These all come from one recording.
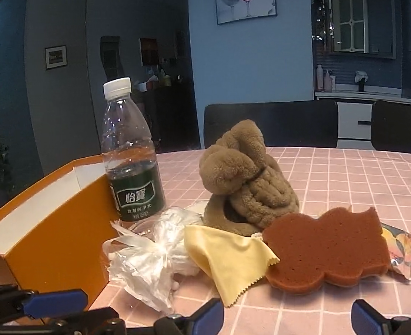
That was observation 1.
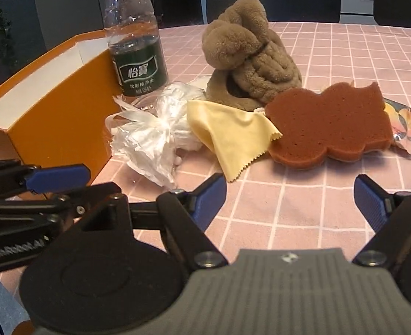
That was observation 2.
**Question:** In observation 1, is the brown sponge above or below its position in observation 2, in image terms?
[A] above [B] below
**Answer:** B

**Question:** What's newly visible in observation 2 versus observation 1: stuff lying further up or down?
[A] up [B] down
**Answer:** B

